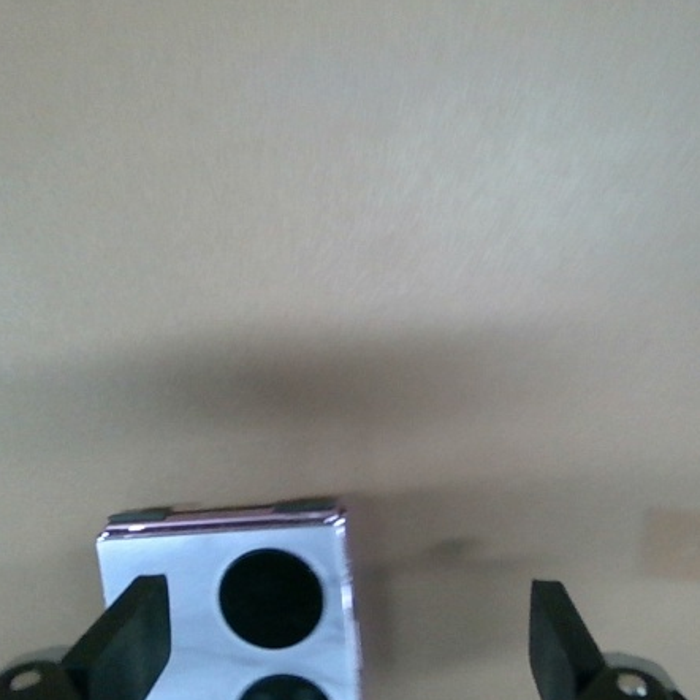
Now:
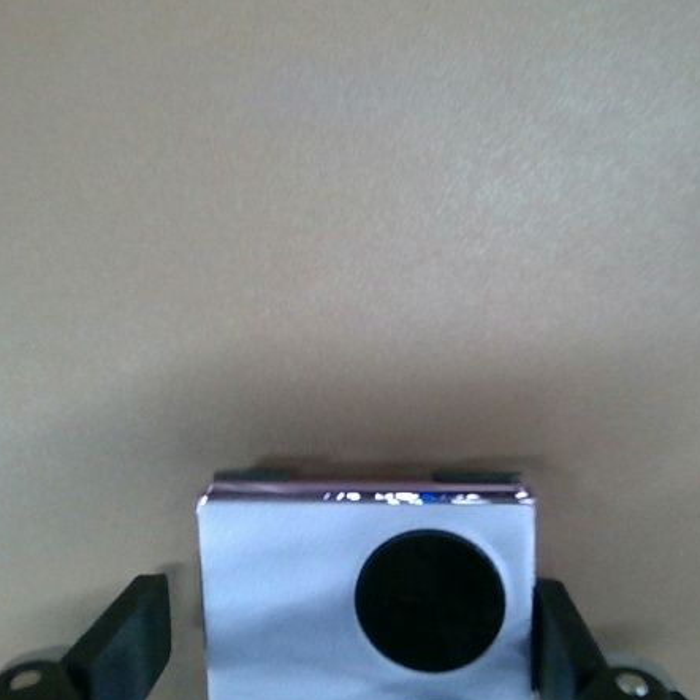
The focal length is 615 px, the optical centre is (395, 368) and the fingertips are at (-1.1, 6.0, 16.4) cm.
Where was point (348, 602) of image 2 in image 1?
[213, 604]
